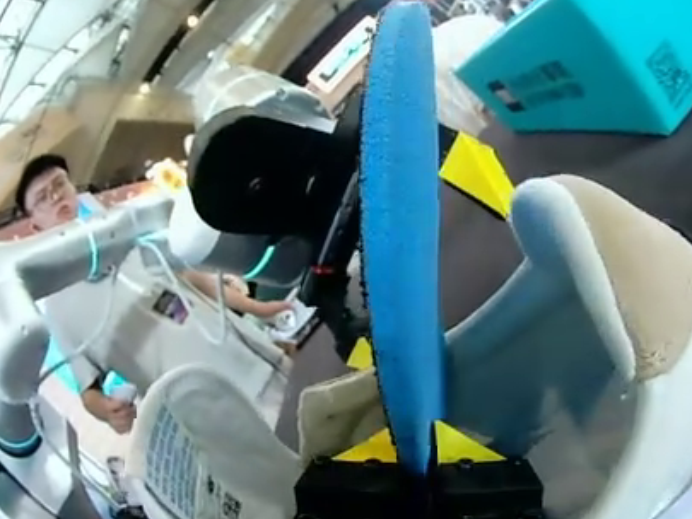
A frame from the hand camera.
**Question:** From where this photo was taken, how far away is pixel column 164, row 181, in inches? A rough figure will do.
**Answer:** It's roughly 193 inches from the lens.

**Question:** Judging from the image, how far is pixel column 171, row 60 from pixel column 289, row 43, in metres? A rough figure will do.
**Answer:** Just about 2.20 metres.

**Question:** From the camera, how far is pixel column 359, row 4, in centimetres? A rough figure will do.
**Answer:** Estimated at 546 centimetres.

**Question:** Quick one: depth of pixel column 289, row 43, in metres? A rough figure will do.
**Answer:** It's 5.87 metres away.

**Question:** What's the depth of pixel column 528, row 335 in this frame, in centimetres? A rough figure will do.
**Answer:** About 10 centimetres from the camera.

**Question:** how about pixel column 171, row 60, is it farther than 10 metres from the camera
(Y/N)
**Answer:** N

